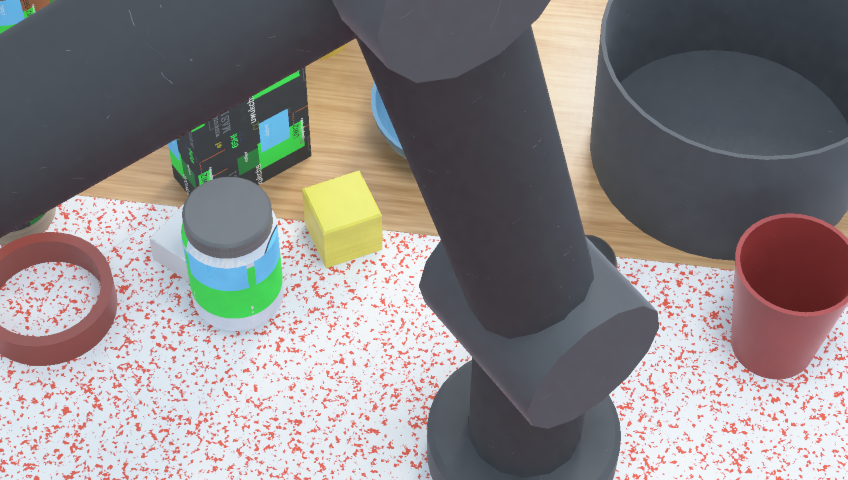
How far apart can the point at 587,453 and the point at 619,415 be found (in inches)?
2.53

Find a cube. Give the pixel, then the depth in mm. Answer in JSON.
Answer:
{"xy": [342, 219], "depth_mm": 1145}

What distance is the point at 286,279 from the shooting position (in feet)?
3.83

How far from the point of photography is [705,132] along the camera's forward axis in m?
1.24

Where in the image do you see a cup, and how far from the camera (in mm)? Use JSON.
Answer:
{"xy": [789, 280], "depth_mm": 1127}

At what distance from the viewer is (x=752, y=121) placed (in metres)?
1.25

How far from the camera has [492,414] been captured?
39.27 inches

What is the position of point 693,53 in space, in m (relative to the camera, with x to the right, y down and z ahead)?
(0.202, -0.140, 1.285)

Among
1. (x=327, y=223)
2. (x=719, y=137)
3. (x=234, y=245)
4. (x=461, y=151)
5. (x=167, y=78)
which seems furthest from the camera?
(x=719, y=137)

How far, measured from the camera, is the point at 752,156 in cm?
108.5

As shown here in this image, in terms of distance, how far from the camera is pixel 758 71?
1.27 m

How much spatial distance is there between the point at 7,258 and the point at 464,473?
34.7 cm

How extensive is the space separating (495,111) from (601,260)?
24.0 cm

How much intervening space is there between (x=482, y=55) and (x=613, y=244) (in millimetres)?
555

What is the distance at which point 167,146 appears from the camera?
123.3 cm

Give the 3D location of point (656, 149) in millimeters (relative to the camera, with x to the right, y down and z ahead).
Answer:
(151, -59, 1117)

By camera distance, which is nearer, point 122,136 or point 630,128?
point 122,136

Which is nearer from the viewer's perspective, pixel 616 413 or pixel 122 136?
pixel 122 136

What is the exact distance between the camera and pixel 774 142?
1236mm
